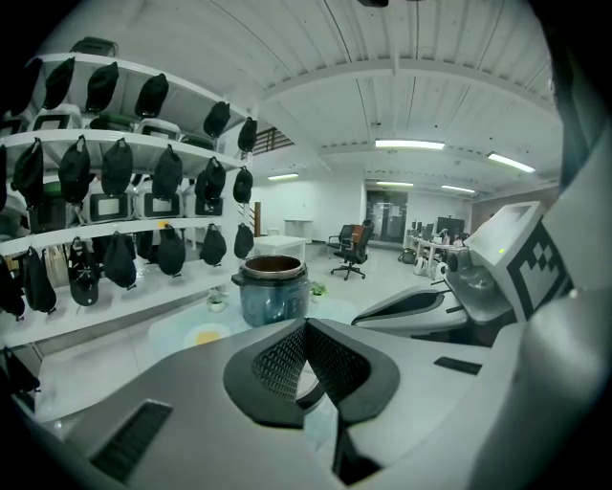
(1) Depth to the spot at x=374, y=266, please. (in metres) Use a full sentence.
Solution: The camera's distance to the spot at x=374, y=266 comes out to 3.35 m.
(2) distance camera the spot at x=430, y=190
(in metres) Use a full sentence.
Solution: The distance between the lens and the spot at x=430, y=190 is 3.88 m.
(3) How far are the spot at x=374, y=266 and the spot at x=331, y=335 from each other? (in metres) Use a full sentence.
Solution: The segment joining the spot at x=374, y=266 and the spot at x=331, y=335 has a length of 3.72 m.
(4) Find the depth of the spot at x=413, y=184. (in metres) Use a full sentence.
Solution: Looking through the camera, the spot at x=413, y=184 is about 3.87 m away.
